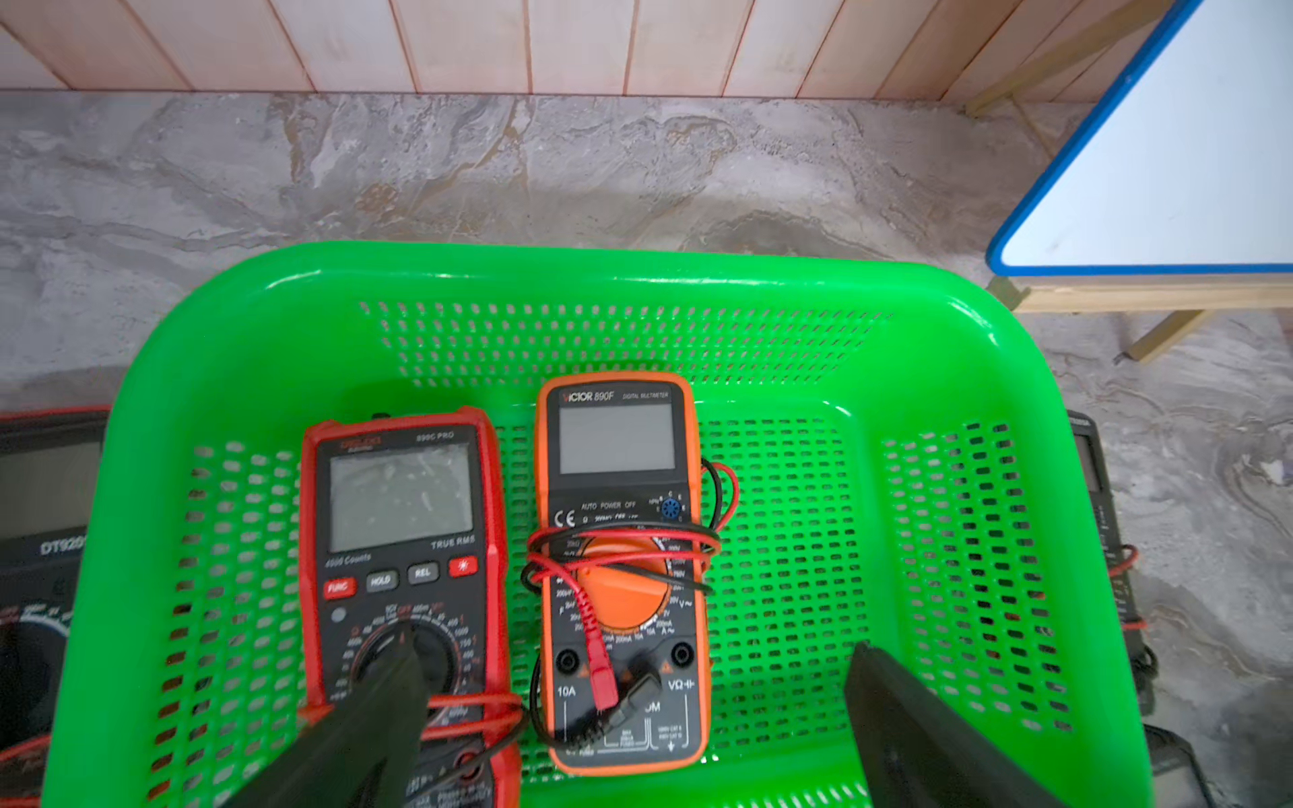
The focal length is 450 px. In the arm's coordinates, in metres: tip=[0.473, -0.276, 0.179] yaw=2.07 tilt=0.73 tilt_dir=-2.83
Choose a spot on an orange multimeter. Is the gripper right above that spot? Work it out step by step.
Orange multimeter: pixel (620, 560)
Where the gripper would land: (593, 601)
Error right in the image: about 0.010 m
Error up in the image: about 0.016 m
Image right, in the arm's axes = (cos(yaw), sin(yaw)) = (cos(2.07), sin(2.07)) = (-0.479, 0.878)
Image up, in the arm's axes = (-sin(yaw), cos(yaw)) = (-0.878, -0.479)
Move = error right * image right + error up * image up = 0.010 * (-0.479, 0.878) + 0.016 * (-0.878, -0.479) = (-0.019, 0.001) m
Target = tip + move = (0.473, -0.276) + (-0.019, 0.001) = (0.454, -0.275) m
Distance to move = sqrt((-0.019)^2 + 0.001^2) = 0.019 m
Lined up (within 0.02 m)? 0.019 < 0.02, so yes
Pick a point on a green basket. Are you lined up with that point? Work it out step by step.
Green basket: pixel (944, 433)
Where the gripper would land: (593, 601)
Error right in the image: about 0.184 m
Error up in the image: about 0.075 m
Image right, in the arm's axes = (cos(yaw), sin(yaw)) = (cos(2.07), sin(2.07)) = (-0.479, 0.878)
Image up, in the arm's axes = (-sin(yaw), cos(yaw)) = (-0.878, -0.479)
Move = error right * image right + error up * image up = 0.184 * (-0.479, 0.878) + 0.075 * (-0.878, -0.479) = (-0.154, 0.126) m
Target = tip + move = (0.473, -0.276) + (-0.154, 0.126) = (0.319, -0.150) m
Distance to move = sqrt((-0.154)^2 + 0.126^2) = 0.199 m
Lined up (within 0.02 m)? 0.199 >= 0.02, so no
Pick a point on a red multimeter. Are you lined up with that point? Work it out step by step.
Red multimeter: pixel (403, 532)
Where the gripper would land: (593, 601)
Error right in the image: about -0.079 m
Error up in the image: about 0.027 m
Image right, in the arm's axes = (cos(yaw), sin(yaw)) = (cos(2.07), sin(2.07)) = (-0.479, 0.878)
Image up, in the arm's axes = (-sin(yaw), cos(yaw)) = (-0.878, -0.479)
Move = error right * image right + error up * image up = -0.079 * (-0.479, 0.878) + 0.027 * (-0.878, -0.479) = (0.014, -0.082) m
Target = tip + move = (0.473, -0.276) + (0.014, -0.082) = (0.487, -0.358) m
Distance to move = sqrt(0.014^2 + (-0.082)^2) = 0.083 m
Lined up (within 0.02 m)? 0.083 >= 0.02, so no
